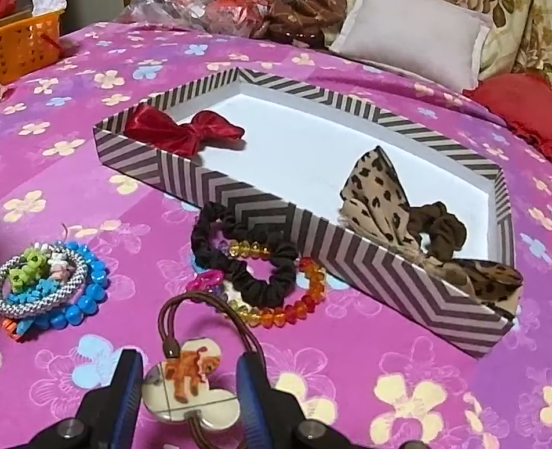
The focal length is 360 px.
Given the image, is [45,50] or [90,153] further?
[45,50]

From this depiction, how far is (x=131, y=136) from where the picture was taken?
26.6cm

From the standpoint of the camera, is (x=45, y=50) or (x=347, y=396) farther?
(x=45, y=50)

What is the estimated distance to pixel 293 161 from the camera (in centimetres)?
30.8

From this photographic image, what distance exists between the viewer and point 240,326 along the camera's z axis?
16.2 centimetres

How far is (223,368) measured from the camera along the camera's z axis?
0.155 meters

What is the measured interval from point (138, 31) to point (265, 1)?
393 mm

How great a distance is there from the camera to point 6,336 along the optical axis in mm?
141

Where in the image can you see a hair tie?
[195, 384]

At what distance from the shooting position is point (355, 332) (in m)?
0.183

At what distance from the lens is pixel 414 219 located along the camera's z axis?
0.792ft

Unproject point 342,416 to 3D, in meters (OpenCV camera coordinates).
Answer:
(0.035, 0.085, 0.145)

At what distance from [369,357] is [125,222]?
0.573 ft

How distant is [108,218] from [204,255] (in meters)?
0.086

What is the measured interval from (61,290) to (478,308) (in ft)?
0.717

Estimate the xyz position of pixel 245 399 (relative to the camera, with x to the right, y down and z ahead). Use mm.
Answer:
(-7, 51, 95)

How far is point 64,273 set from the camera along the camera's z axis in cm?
16.2
